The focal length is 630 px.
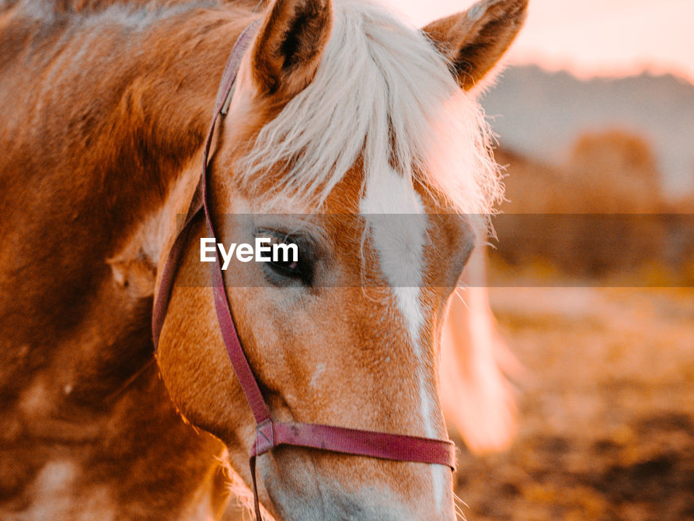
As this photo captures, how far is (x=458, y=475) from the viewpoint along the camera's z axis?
4.87 meters

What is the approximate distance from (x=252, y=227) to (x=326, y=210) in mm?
172

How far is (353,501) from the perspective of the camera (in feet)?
3.81

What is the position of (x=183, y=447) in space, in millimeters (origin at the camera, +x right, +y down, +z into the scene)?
(-511, 584, 1957)

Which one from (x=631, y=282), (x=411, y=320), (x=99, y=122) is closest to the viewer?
(x=411, y=320)

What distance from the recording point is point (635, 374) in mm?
7922

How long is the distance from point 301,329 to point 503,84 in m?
1.05

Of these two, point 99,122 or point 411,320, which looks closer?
point 411,320

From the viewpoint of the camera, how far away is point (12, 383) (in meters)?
1.71

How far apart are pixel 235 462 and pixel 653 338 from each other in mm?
10500

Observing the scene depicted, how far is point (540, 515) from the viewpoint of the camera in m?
4.26

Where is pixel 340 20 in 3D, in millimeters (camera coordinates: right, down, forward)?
(-16, -524, 1365)

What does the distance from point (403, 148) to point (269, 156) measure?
28 cm

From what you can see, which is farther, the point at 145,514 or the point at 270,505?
the point at 145,514

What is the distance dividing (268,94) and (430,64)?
1.19 feet

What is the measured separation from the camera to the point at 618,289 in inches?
695

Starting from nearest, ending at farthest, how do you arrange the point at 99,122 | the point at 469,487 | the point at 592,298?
the point at 99,122
the point at 469,487
the point at 592,298

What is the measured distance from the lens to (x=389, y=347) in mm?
1179

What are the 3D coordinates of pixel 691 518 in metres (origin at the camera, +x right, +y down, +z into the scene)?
(2.28, 1.71, 4.27)

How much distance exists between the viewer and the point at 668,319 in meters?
13.3

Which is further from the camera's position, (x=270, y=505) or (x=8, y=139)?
(x=8, y=139)

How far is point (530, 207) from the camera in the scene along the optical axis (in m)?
19.8

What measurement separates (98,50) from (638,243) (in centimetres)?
2146
